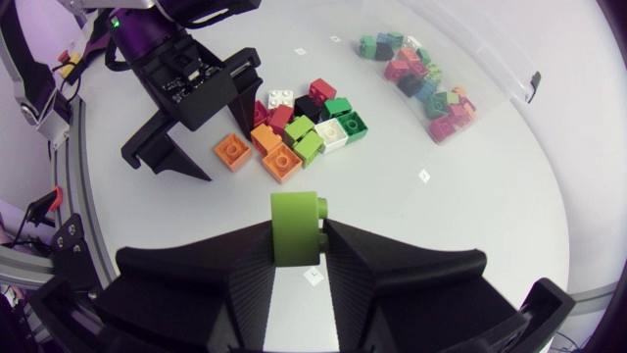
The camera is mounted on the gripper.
Please report the distance between the lens and the spot at x=452, y=25. Round it. -> 26 cm
Please report the distance between the lens and the spot at x=127, y=211. Round it. -> 29 cm
Please report the distance between the lens and the spot at x=367, y=8. Round it. -> 33 cm
Please report the distance between the lens and the spot at x=479, y=148. Round it. -> 37 cm
Please report the distance between the lens and the spot at x=440, y=159. Round it. -> 36 cm
Please report the distance between the lens and the spot at x=396, y=143. Round it. -> 36 cm
